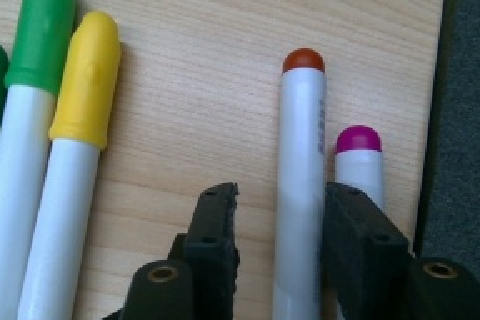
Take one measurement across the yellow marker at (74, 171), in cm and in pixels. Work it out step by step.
True size ≈ 1.4 cm
Edge pixels: (49, 167), (95, 175)
Size in pixels = √((95 − 49)² + (175 − 167)²) = 47 px
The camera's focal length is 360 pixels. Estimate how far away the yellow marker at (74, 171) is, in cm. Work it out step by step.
Distance = focal length × true size / size in pixels = 360 × 1.4 / 47 = 10.7 cm
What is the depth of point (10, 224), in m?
0.112
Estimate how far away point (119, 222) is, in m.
0.125
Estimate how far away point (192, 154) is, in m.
0.129
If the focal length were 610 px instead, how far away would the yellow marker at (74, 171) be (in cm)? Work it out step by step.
Distance = focal length × true size / size in pixels = 610 × 1.4 / 47 = 18.2 cm
